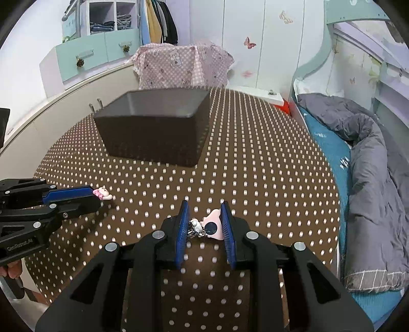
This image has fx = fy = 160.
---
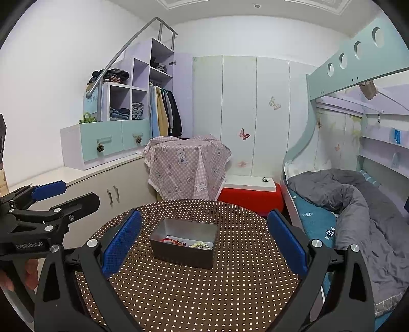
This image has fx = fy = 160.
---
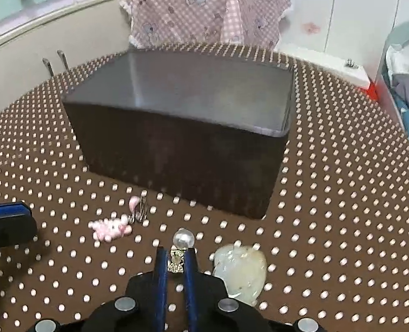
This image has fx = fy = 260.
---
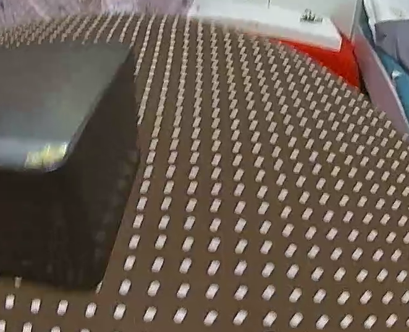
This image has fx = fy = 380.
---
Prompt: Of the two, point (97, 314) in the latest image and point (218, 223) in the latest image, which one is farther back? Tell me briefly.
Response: That would be point (218, 223) in the latest image.

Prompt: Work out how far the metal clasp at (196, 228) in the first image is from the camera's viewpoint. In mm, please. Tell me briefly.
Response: Estimated at 119 mm.

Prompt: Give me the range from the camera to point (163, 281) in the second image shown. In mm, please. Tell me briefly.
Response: Roughly 262 mm from the viewpoint.

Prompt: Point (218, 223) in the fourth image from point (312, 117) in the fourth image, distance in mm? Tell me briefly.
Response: It comes to 124 mm.

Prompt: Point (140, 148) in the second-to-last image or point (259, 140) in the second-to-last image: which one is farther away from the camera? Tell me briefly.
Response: Point (140, 148) in the second-to-last image sits farther back.

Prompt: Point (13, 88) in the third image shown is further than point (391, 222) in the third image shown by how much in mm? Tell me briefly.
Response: Around 443 mm, I think.

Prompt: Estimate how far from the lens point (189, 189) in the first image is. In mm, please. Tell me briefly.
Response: About 170 mm.

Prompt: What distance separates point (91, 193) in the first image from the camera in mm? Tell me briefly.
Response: The depth is 126 mm.

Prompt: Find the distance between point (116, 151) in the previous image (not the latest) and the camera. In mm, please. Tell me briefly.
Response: About 165 mm.

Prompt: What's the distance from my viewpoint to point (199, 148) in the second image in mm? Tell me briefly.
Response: It's about 1160 mm away.

